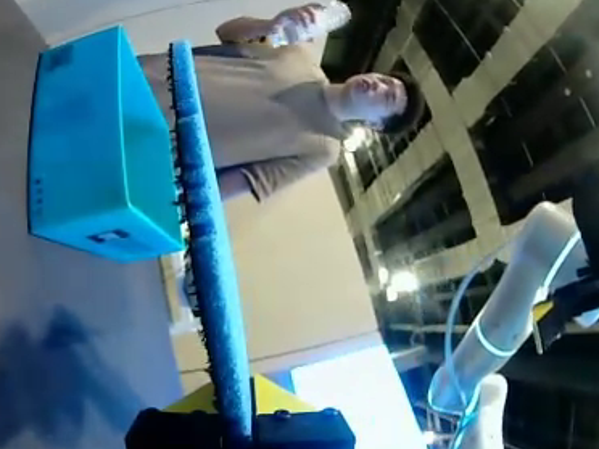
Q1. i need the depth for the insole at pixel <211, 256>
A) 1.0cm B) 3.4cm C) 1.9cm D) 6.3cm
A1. D) 6.3cm

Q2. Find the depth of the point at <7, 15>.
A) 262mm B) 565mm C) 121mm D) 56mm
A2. A) 262mm

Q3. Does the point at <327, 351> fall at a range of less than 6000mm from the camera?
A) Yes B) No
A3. A) Yes

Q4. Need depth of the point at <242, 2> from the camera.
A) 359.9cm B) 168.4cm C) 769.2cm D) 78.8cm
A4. B) 168.4cm

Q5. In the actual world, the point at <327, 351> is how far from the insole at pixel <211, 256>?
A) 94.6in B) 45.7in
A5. A) 94.6in

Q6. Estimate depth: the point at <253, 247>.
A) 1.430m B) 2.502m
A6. B) 2.502m

